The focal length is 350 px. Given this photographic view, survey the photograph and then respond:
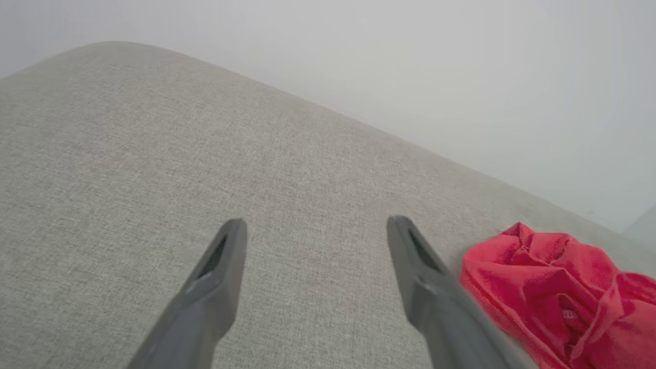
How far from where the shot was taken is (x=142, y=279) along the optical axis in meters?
0.194

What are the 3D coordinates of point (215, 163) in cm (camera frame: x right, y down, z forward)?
(-8.9, -1.7, 27.4)

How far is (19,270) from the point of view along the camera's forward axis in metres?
0.175

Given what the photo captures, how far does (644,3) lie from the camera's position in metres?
0.525

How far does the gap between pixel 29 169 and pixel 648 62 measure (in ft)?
2.786

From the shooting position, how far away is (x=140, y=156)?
0.835ft

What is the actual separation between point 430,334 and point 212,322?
4.8 cm

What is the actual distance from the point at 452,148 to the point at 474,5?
257 millimetres

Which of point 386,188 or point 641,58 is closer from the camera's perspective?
point 386,188

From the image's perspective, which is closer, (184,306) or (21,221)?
(184,306)

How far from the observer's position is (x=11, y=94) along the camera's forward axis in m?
0.263

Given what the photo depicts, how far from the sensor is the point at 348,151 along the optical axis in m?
0.346

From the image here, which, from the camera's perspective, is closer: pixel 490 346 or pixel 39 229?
pixel 490 346

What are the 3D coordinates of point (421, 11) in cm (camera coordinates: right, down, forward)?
(14.2, -26.5, 53.2)

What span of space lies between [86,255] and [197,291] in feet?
0.509

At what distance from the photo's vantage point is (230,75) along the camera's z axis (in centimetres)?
39.3

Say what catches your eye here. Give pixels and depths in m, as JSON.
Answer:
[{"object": "garment", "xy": [621, 328], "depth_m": 0.231}]

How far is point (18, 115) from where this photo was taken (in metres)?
0.248
